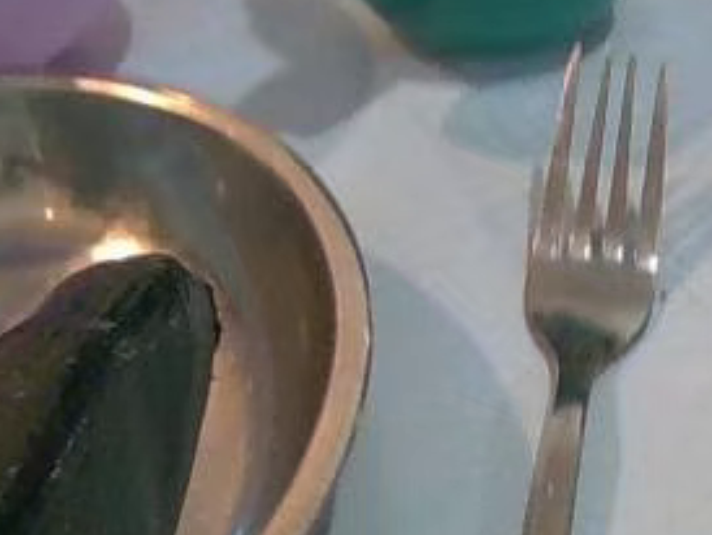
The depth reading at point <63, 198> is 8.2 inches.
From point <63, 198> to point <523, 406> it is 3.9 inches.
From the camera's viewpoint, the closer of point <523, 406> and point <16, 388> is point <16, 388>.
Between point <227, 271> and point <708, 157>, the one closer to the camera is point <227, 271>.
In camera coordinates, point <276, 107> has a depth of 10.2 inches.
